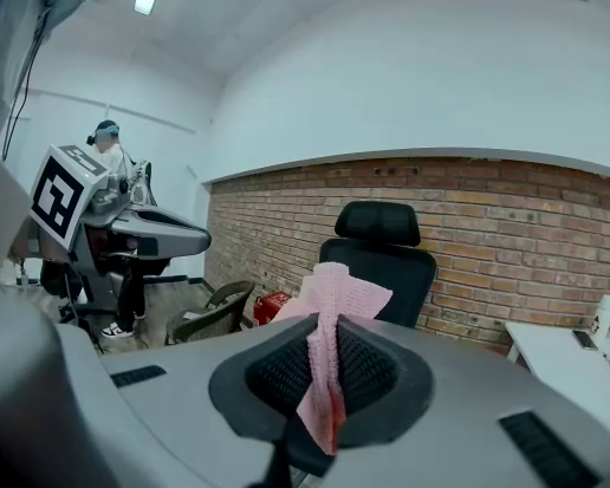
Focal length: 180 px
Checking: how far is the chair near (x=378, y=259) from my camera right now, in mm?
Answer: Roughly 879 millimetres.
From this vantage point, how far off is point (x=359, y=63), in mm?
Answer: Roughly 851 millimetres.
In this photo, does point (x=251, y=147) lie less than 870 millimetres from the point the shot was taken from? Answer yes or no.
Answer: No.
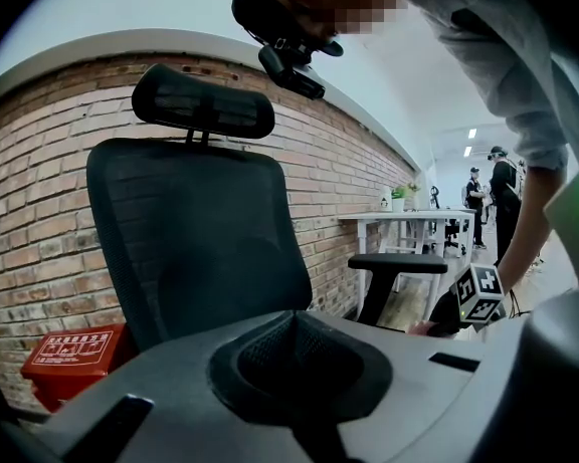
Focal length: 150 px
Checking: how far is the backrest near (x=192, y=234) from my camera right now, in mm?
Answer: Roughly 324 millimetres.
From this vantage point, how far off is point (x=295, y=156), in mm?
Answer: Roughly 784 millimetres.
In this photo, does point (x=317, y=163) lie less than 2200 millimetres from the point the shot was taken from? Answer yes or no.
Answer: Yes.
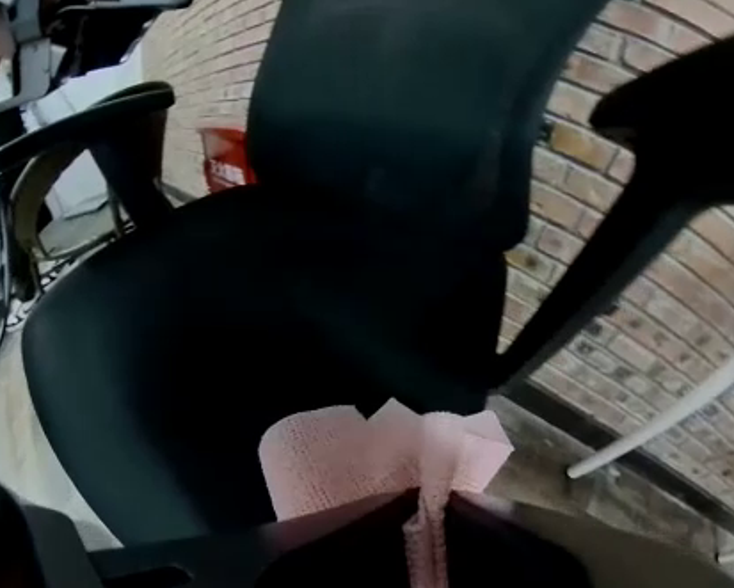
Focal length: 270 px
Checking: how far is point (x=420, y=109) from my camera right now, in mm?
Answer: Roughly 353 millimetres.
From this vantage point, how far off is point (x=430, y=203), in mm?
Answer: Roughly 398 millimetres.
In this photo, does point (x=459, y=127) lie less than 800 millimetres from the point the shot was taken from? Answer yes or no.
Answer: Yes.
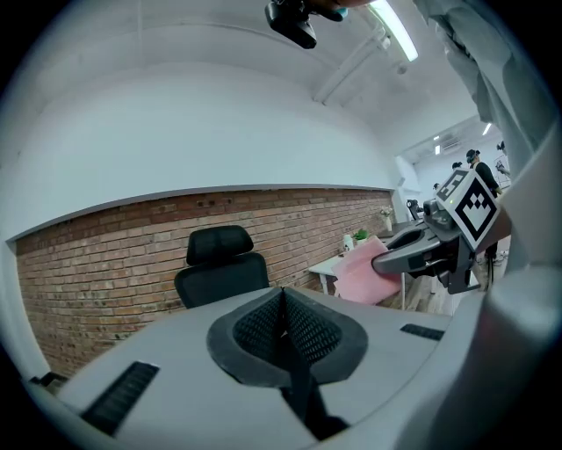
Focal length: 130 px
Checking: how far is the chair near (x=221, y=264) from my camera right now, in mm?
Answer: Roughly 801 millimetres.
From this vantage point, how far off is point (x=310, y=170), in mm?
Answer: Roughly 1308 millimetres.
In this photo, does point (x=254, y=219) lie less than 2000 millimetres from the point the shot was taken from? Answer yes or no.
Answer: Yes.
